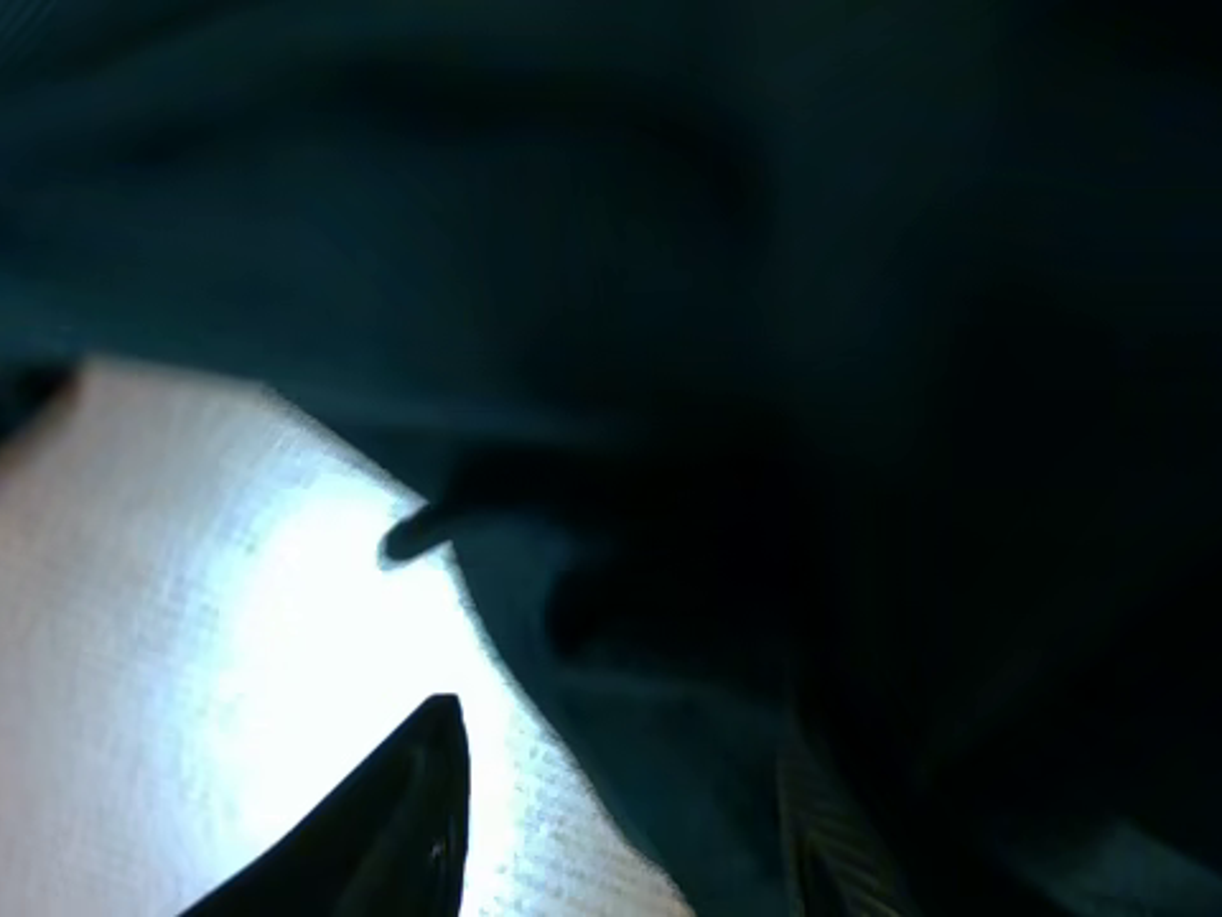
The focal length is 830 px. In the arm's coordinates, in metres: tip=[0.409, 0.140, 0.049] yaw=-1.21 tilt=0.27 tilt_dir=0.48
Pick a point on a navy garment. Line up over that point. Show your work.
Navy garment: at (1009, 243)
Going straight down, the gripper lands at: (627, 629)
Offset right in the image ≈ 0.057 m
Offset up in the image ≈ 0.062 m
Image right, in the arm's axes = (cos(yaw), sin(yaw)) = (cos(-1.21), sin(-1.21)) = (0.353, -0.936)
Image up, in the arm's axes = (-sin(yaw), cos(yaw)) = (0.936, 0.353)
Move = offset right * image right + offset up * image up = 0.057 * (0.353, -0.936) + 0.062 * (0.936, 0.353) = (0.078, -0.031) m
Goal = tip + move = (0.409, 0.140) + (0.078, -0.031) = (0.487, 0.109) m
Length of the move = sqrt(0.078^2 + (-0.031)^2) = 0.084 m
Lined up before the move (within 0.02 m)? 0.084 >= 0.02, so no
